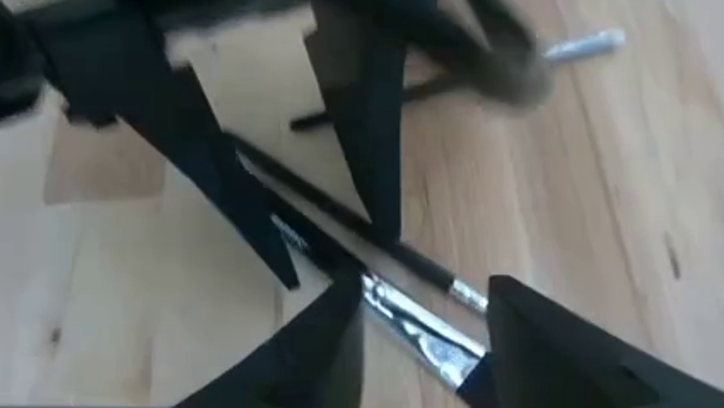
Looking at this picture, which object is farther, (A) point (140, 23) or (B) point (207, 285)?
(B) point (207, 285)

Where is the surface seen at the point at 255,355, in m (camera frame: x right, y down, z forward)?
(-0.014, 0.020, 0.072)

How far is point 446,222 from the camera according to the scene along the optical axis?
196mm

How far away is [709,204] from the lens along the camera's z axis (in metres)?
0.20

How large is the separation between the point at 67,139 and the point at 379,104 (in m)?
0.13

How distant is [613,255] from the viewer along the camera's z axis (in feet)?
0.62

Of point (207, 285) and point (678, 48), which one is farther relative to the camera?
point (678, 48)

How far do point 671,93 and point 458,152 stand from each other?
0.293 feet

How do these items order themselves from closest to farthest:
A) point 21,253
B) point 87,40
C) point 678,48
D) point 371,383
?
1. point 87,40
2. point 371,383
3. point 21,253
4. point 678,48

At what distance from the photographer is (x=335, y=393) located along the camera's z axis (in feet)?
0.23

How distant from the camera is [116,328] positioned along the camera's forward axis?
186 millimetres

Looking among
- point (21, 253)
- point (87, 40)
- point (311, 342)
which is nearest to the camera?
point (311, 342)

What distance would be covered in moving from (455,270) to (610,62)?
0.359 ft

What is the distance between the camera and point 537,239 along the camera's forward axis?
19.2 cm

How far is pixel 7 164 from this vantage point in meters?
0.21

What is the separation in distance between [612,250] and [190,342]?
14.6 cm

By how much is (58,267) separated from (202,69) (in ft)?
0.30

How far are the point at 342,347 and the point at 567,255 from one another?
135 mm

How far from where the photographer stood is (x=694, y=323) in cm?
17.9

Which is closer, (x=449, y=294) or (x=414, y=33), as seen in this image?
(x=414, y=33)

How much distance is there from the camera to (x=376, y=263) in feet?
0.63

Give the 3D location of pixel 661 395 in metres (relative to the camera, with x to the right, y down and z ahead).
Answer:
(0.033, 0.021, 0.060)

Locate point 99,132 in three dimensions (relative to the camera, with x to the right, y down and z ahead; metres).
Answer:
(-0.101, -0.028, 0.215)
